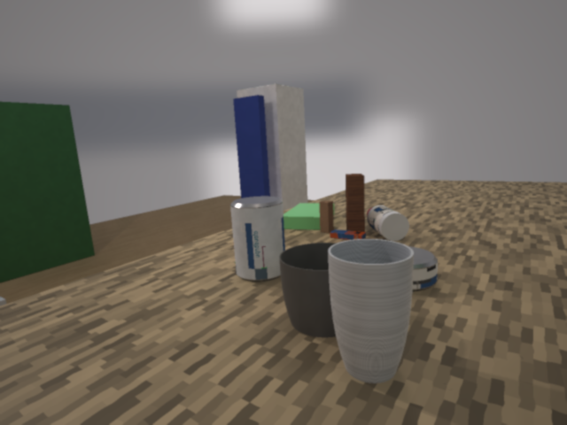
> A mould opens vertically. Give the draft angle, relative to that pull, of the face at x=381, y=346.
8°
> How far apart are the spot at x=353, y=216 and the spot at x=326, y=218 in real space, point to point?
2.3 inches
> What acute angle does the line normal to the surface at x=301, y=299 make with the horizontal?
5°
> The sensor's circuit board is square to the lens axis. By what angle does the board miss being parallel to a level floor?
79°
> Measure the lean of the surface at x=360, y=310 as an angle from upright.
3°
